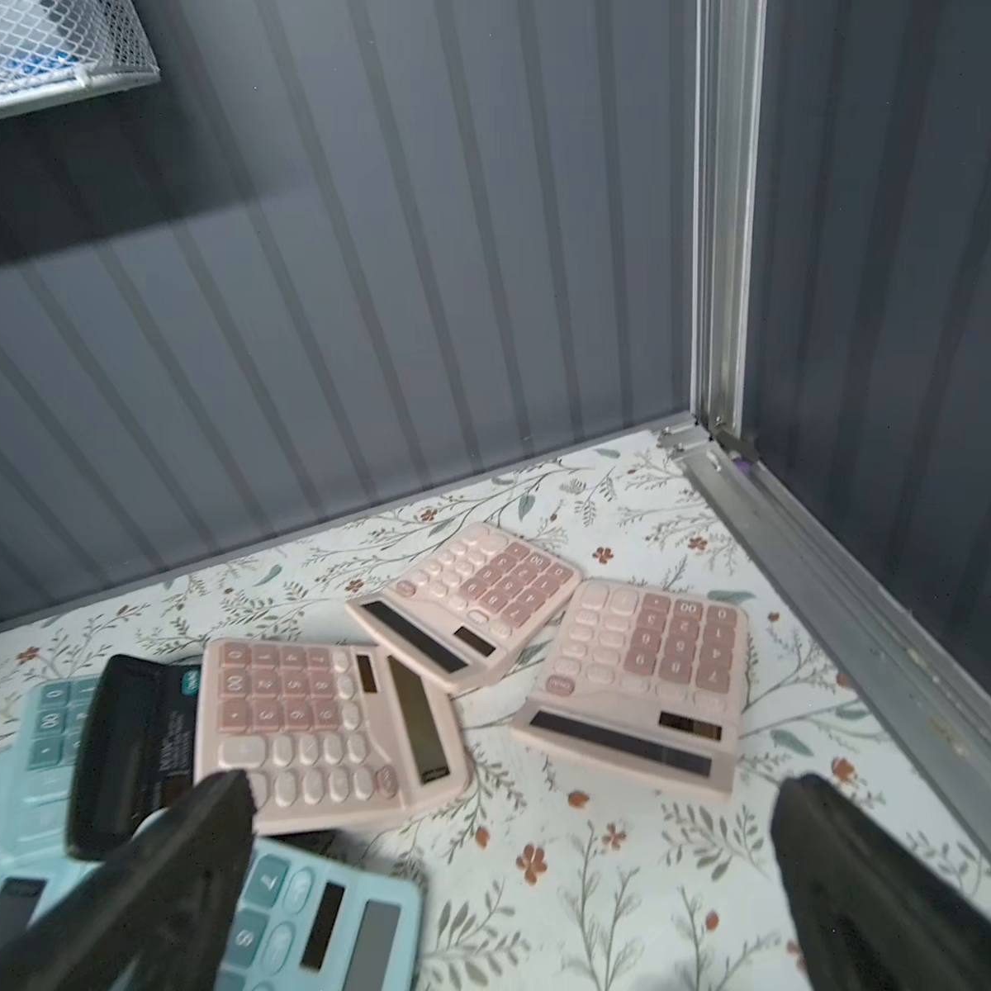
The pink calculator at 638,696 — left of the gripper or not? nope
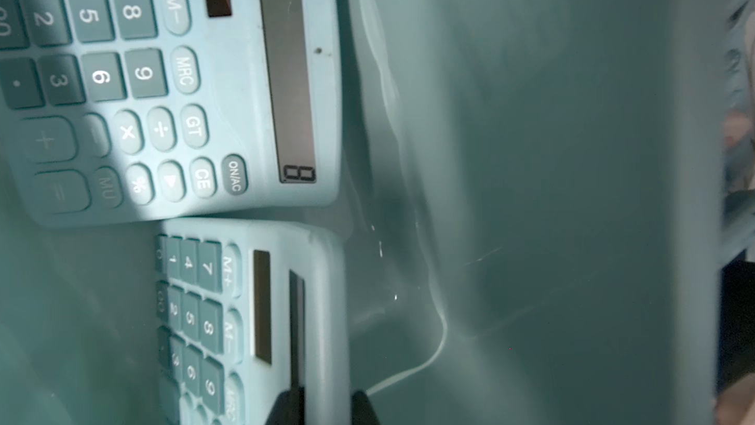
The calculator at 152,23 — left of the gripper or not? yep
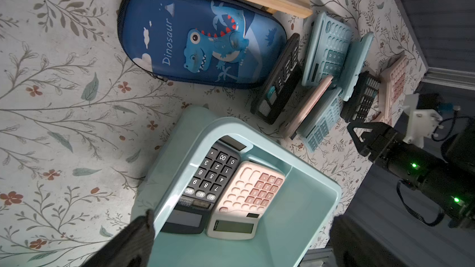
The calculator at 190,214 — left of the gripper or not? yep
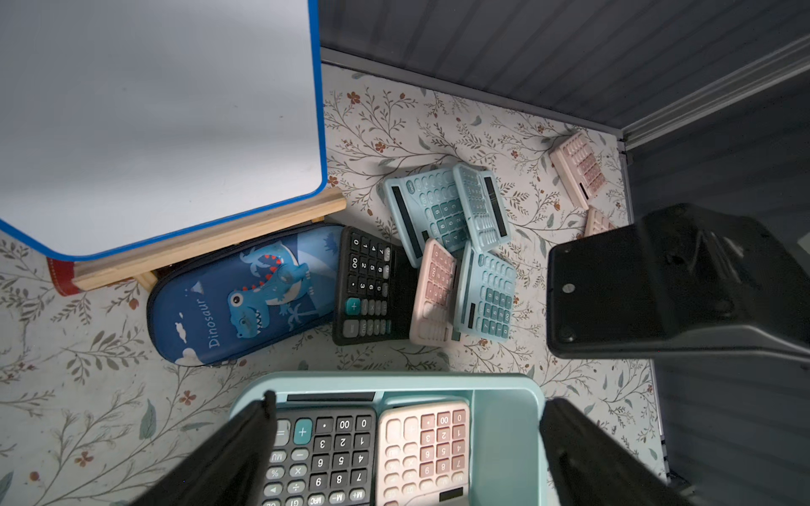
The top teal calculator at 473,188 — left of the gripper or not? nope
